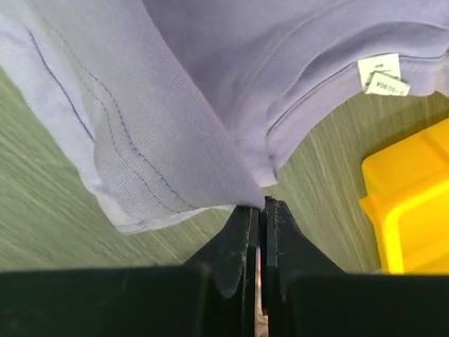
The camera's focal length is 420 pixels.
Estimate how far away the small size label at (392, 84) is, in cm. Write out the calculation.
Physical size ~ 2.5 cm
Edge pixels: (369, 82), (409, 86)
Size in pixels = sqrt((409 - 369)**2 + (86 - 82)**2) = 40 px
Distance = focal length * physical size / size in pixels = 420 * 2.5 / 40 = 26.2 cm
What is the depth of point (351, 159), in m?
0.320
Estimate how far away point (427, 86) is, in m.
0.263
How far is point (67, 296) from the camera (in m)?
0.033
